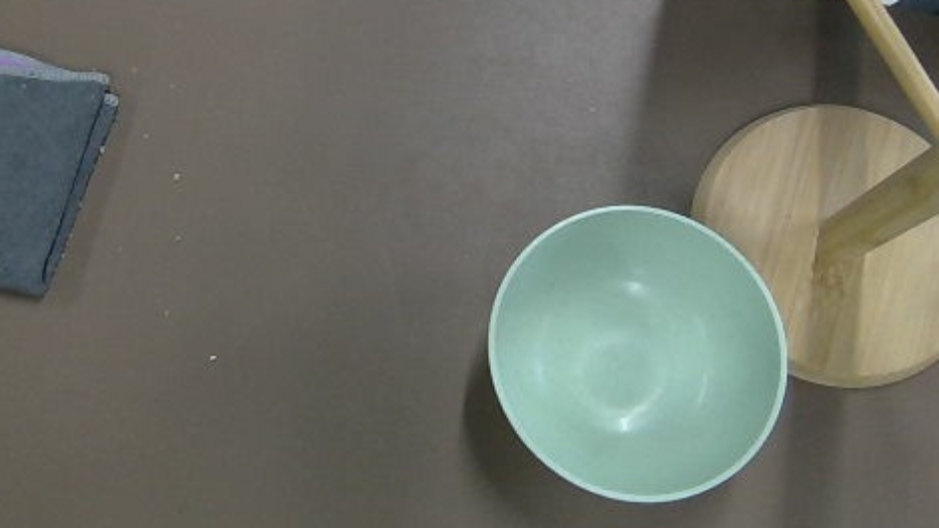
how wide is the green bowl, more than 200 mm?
No.

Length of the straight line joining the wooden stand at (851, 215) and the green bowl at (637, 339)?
117 mm.

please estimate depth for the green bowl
465 mm.

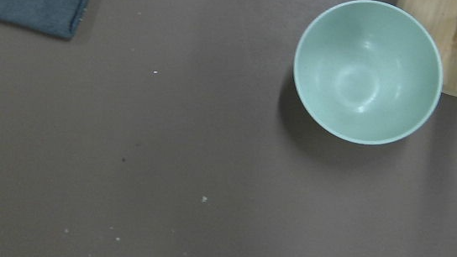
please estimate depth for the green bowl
397 mm.

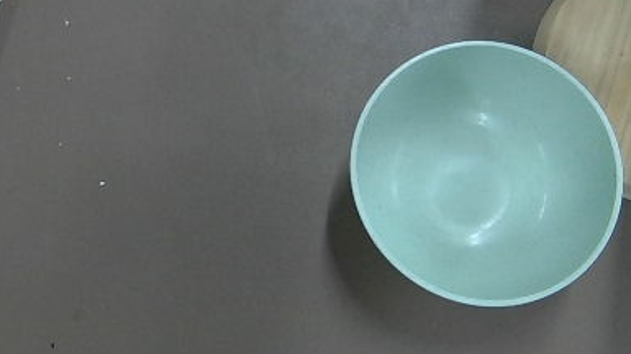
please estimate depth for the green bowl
421 mm.

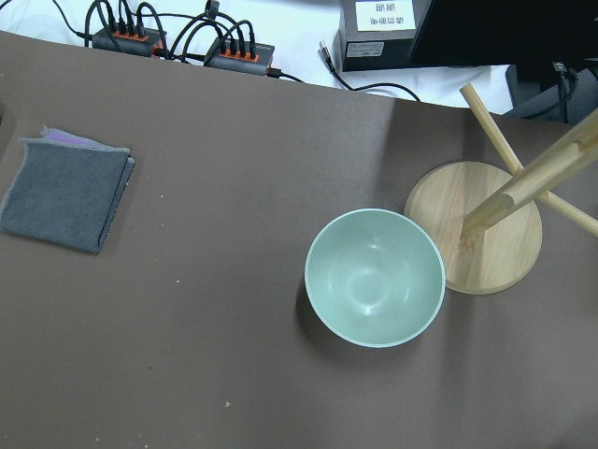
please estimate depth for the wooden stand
436 mm.

